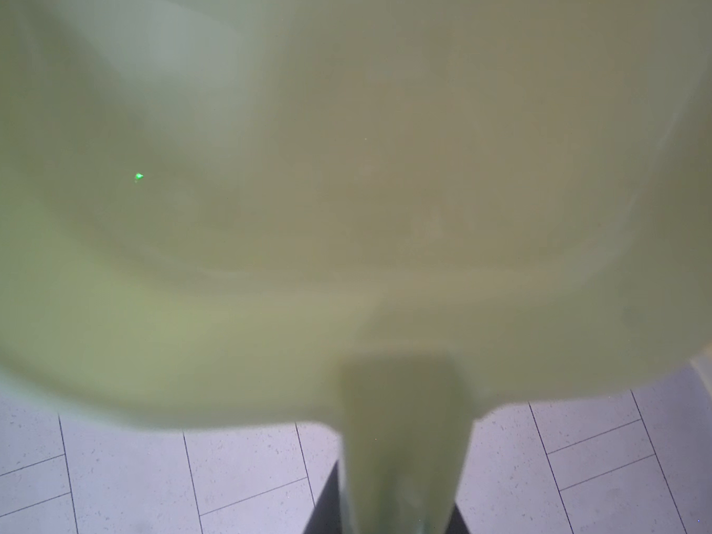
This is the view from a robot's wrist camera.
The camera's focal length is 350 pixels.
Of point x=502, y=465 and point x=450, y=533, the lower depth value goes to point x=450, y=533.
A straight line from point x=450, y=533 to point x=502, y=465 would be 37.4 cm long.
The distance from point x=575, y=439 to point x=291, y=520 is 31.9 cm.
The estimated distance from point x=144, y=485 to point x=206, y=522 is 7.8 cm.
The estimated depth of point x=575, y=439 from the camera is 37.1 cm.
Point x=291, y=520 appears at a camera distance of 37.6 cm.
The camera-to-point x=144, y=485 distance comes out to 39.3 cm.
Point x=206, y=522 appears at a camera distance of 38.1 cm.
